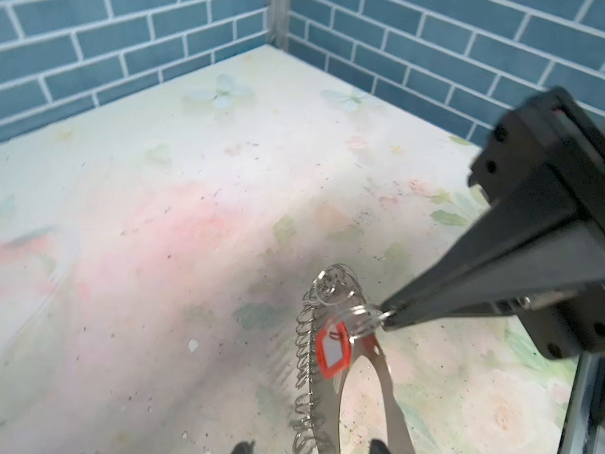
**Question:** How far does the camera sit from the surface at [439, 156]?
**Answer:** 54.8 cm

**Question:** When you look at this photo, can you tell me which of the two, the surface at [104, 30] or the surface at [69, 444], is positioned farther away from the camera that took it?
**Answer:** the surface at [104, 30]

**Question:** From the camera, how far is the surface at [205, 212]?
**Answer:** 41.0 cm

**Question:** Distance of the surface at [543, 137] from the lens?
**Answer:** 13.0 cm

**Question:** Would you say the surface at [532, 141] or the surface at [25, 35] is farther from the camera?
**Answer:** the surface at [25, 35]

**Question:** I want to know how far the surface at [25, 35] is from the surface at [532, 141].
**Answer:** 58.4 cm

